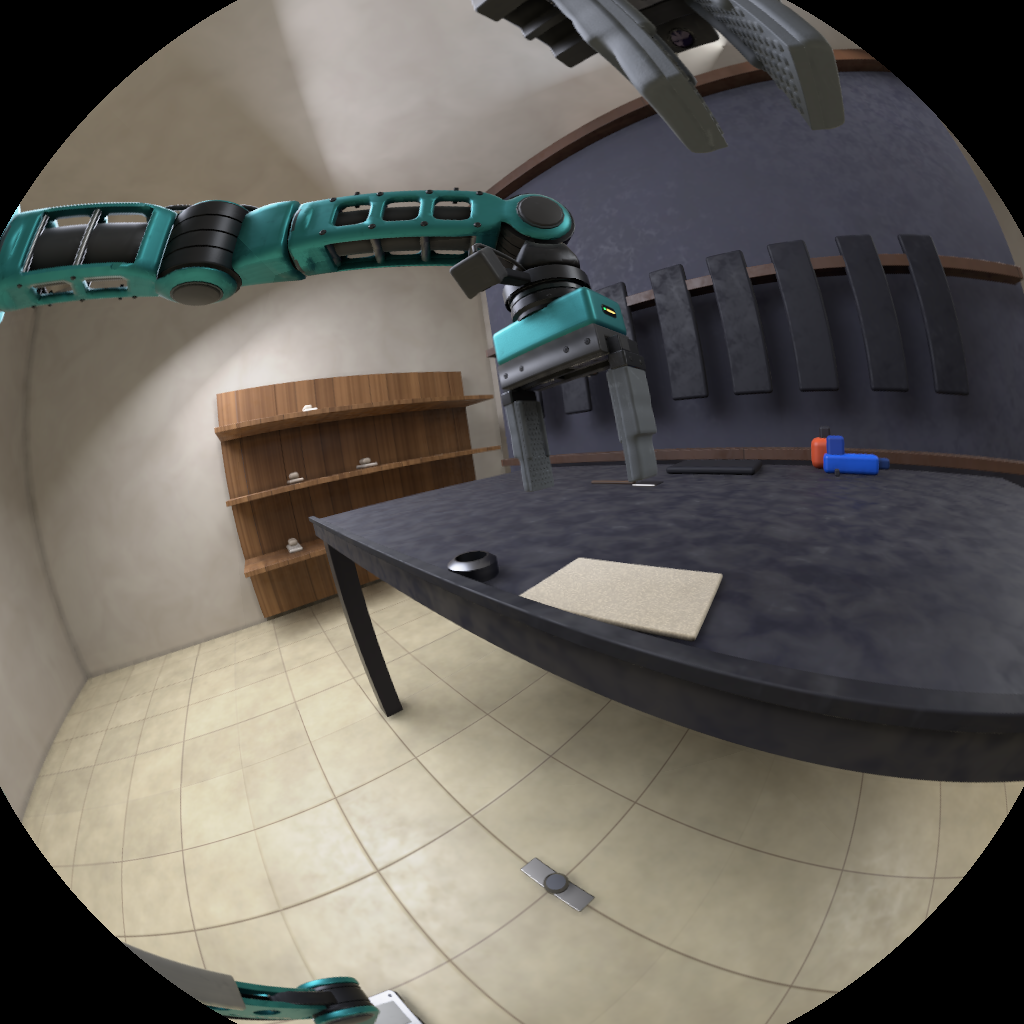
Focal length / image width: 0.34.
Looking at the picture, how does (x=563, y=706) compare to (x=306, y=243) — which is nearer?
(x=306, y=243)

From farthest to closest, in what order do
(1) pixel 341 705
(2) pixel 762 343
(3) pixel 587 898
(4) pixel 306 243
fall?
(1) pixel 341 705 → (2) pixel 762 343 → (3) pixel 587 898 → (4) pixel 306 243

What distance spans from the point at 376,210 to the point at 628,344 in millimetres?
217

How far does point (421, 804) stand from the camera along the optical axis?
70.7cm

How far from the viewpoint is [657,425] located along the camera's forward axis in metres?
1.30

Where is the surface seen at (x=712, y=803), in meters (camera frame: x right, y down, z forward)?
(0.503, 0.732, 0.558)

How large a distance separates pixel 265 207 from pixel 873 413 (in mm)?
1455

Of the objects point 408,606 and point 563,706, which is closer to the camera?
point 563,706

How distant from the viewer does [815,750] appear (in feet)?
0.36

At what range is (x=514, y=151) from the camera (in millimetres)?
1284

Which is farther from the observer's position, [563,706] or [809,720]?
[563,706]

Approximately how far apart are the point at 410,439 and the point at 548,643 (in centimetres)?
251.9

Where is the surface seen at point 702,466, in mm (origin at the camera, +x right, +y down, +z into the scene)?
(508, -121, 834)

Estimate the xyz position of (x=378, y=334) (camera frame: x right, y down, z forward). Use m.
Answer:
(-1.038, -1.380, 2.349)

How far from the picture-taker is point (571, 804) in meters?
0.68

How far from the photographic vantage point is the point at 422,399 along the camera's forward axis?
7.196 feet

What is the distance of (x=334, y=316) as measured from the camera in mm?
2090

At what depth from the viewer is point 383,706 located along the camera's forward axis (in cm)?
107.1

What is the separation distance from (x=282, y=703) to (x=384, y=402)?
5.783 ft

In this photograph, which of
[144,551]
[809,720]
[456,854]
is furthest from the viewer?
[144,551]

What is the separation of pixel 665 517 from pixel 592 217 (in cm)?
152.9

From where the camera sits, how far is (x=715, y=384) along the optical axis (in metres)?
1.08

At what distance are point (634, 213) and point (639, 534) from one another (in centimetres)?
147.2
